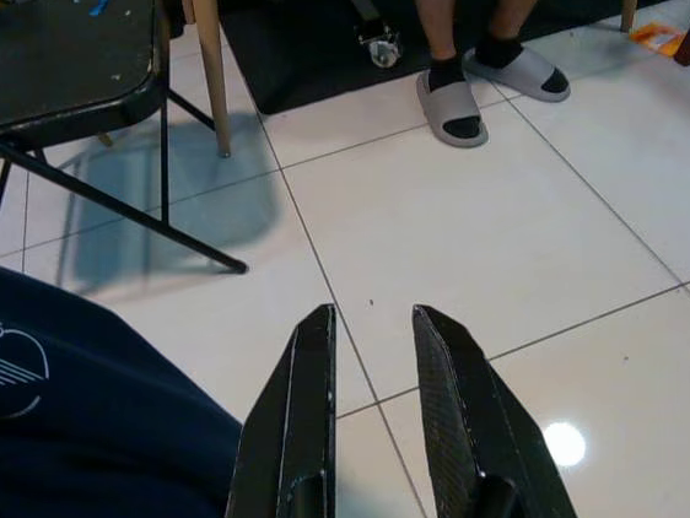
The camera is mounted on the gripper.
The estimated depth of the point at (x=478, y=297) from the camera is 0.882 m.
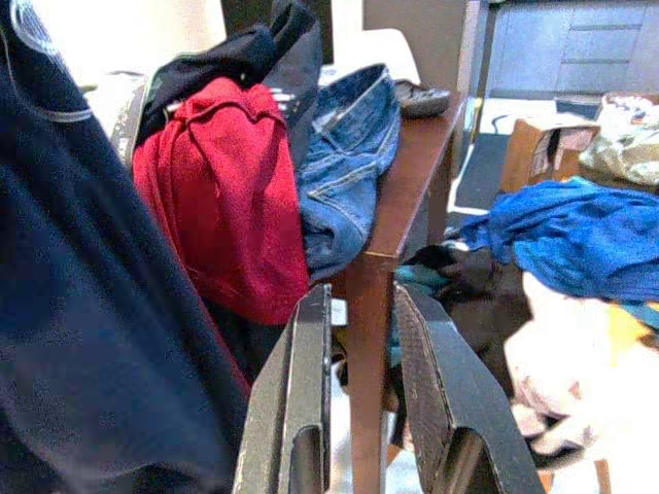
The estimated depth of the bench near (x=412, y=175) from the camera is 0.492 m.
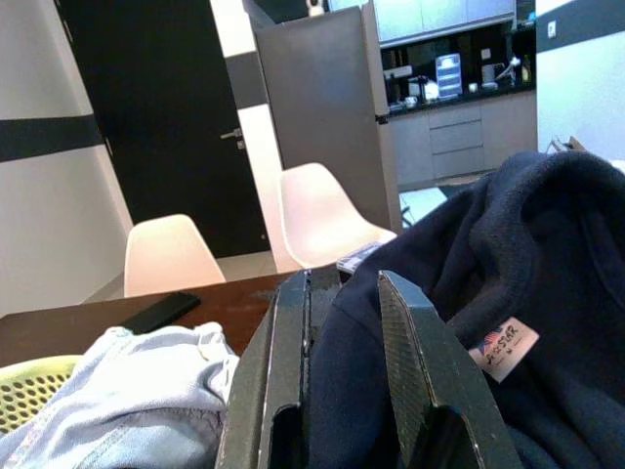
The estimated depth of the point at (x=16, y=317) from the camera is 0.801 m.
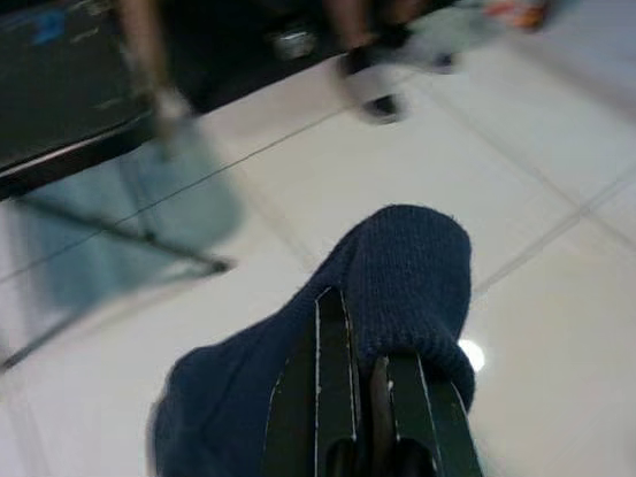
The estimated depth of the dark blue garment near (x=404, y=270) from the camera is 0.091 m.
